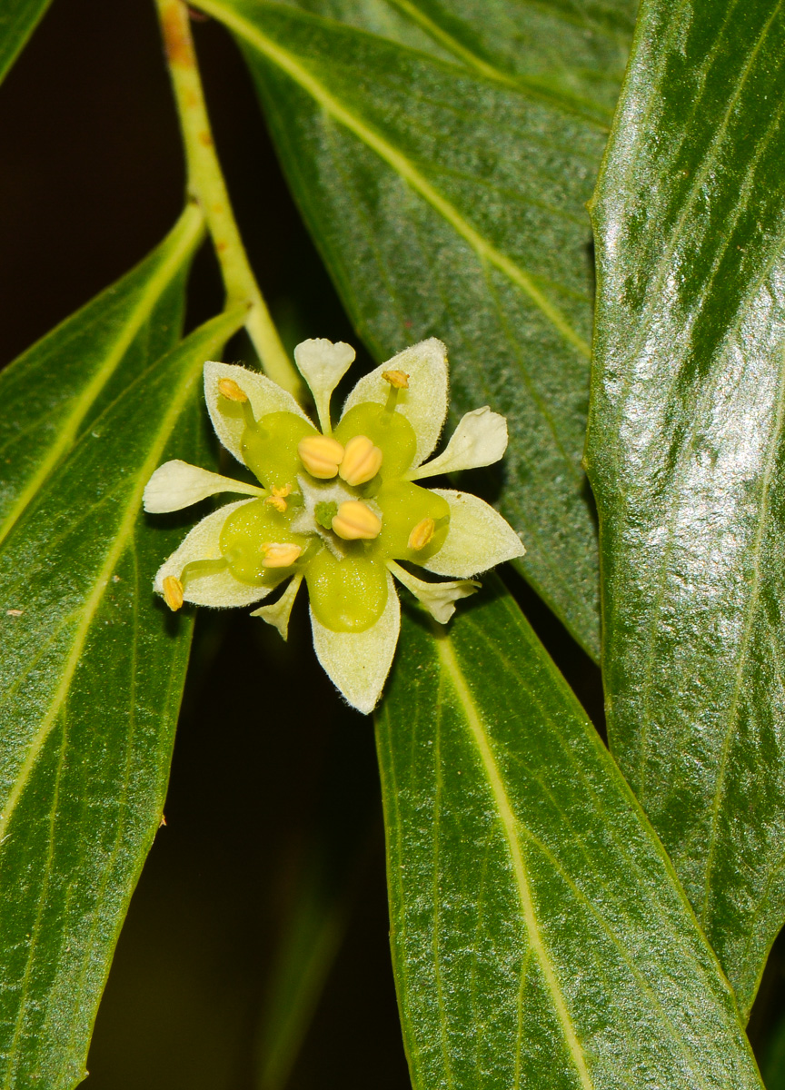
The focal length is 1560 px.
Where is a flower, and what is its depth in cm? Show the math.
Pixel: (337, 505)
Edge pixels: (160, 567), (501, 456)
Span in the image = √((501 − 160)² + (567 − 456)²) = 359 px
Real span ≈ 1.1 cm
Depth = focal length × real span ÷ span in the image = 1560 × 1.1 ÷ 359 = 4.8 cm
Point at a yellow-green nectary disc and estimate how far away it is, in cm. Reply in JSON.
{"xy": [253, 540], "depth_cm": 4.9}
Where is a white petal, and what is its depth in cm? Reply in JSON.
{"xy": [360, 654], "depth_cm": 4.8}
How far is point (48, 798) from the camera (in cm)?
4.8
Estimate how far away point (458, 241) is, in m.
0.055
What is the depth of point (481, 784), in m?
0.049
